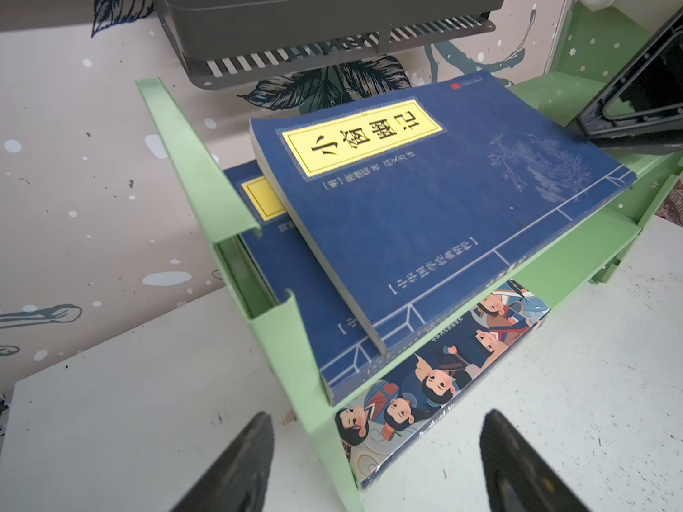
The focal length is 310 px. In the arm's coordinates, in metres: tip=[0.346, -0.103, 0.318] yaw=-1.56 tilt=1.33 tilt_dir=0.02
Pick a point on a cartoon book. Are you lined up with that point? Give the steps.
Cartoon book: pixel (405, 401)
Where the gripper would land if it went straight down: below the image
Error right in the image ≈ 0.019 m
Error up in the image ≈ 0.075 m
Image right, in the arm's axes = (cos(yaw), sin(yaw)) = (cos(-1.56), sin(-1.56)) = (0.011, -1.000)
Image up, in the arm's axes = (-sin(yaw), cos(yaw)) = (1.000, 0.011)
Move = error right × image right + error up × image up = 0.019 × (0.011, -1.000) + 0.075 × (1.000, 0.011) = (0.075, -0.018) m
New position = tip + move = (0.346, -0.103) + (0.075, -0.018) = (0.421, -0.121) m
Distance to move = √(0.075² + (-0.018)²) = 0.077 m
Lined up (within 0.02 m)? 0.077 ≥ 0.02, so no
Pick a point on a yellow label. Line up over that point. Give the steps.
Yellow label: pixel (327, 145)
Where the gripper would land if it went straight down: below the image
Error right in the image ≈ -0.023 m
Error up in the image ≈ 0.125 m
Image right, in the arm's axes = (cos(yaw), sin(yaw)) = (cos(-1.56), sin(-1.56)) = (0.011, -1.000)
Image up, in the arm's axes = (-sin(yaw), cos(yaw)) = (1.000, 0.011)
Move = error right × image right + error up × image up = -0.023 × (0.011, -1.000) + 0.125 × (1.000, 0.011) = (0.125, 0.024) m
New position = tip + move = (0.346, -0.103) + (0.125, 0.024) = (0.471, -0.079) m
Distance to move = √(0.125² + 0.024²) = 0.127 m
Lined up to begin with (within 0.02 m)? 0.127 ≥ 0.02, so no
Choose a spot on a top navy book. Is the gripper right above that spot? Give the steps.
Top navy book: pixel (427, 183)
Where the gripper would land if it went straight down: below the image
Error right in the image ≈ 0.030 m
Error up in the image ≈ 0.107 m
Image right, in the arm's axes = (cos(yaw), sin(yaw)) = (cos(-1.56), sin(-1.56)) = (0.011, -1.000)
Image up, in the arm's axes = (-sin(yaw), cos(yaw)) = (1.000, 0.011)
Move = error right × image right + error up × image up = 0.030 × (0.011, -1.000) + 0.107 × (1.000, 0.011) = (0.107, -0.029) m
New position = tip + move = (0.346, -0.103) + (0.107, -0.029) = (0.453, -0.132) m
Distance to move = √(0.107² + (-0.029)²) = 0.111 m
Lined up (within 0.02 m)? 0.111 ≥ 0.02, so no
